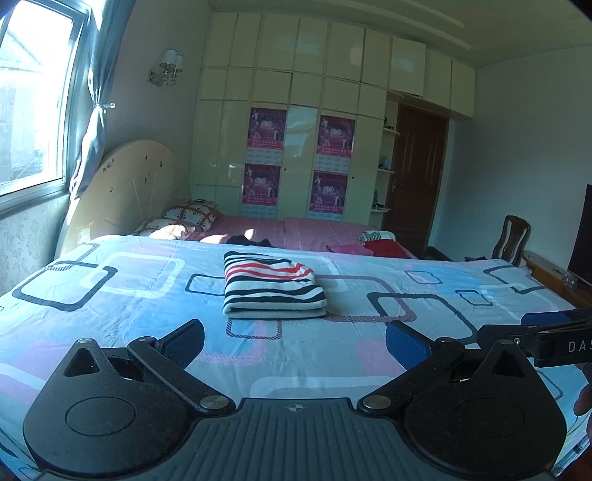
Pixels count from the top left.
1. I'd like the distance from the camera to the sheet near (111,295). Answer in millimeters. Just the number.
562
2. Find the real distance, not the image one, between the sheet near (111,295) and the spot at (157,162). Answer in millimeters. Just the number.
1601
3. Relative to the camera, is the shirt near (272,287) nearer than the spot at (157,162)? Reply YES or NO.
YES
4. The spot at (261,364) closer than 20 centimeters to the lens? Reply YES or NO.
NO
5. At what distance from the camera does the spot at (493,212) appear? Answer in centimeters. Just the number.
259.5
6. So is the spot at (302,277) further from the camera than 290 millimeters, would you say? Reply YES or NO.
YES
